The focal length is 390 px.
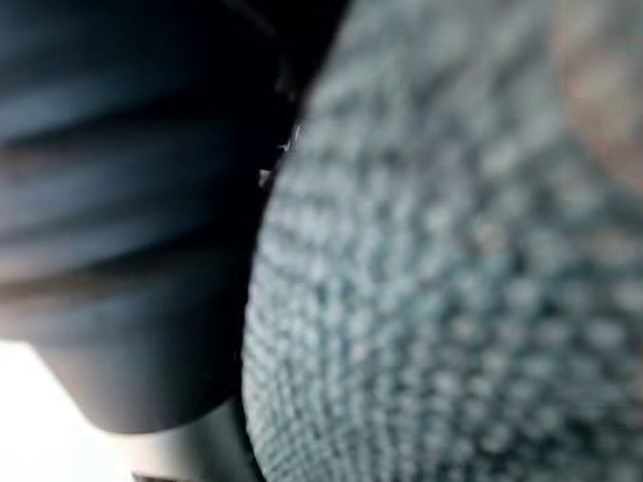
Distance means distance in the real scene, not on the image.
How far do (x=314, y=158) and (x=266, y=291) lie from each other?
22 mm

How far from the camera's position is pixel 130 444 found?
0.240 feet

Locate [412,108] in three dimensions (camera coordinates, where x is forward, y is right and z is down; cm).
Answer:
(5.9, 1.3, -1.9)

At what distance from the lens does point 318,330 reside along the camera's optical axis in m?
0.06

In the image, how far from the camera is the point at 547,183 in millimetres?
50

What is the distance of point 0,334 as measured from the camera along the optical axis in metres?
0.06

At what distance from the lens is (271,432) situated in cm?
6.7

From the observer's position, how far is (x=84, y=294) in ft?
0.19

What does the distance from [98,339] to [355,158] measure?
51 millimetres

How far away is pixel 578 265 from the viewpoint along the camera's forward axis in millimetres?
49

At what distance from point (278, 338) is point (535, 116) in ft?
0.15

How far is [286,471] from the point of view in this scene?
0.225ft

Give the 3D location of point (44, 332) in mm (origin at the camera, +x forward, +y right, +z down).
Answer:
(61, -45, 15)

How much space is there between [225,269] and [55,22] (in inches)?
1.50

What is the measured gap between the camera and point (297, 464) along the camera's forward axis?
0.217 ft

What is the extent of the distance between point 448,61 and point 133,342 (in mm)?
64

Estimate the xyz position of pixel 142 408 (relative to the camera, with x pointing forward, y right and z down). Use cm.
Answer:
(7.0, -3.4, 3.2)
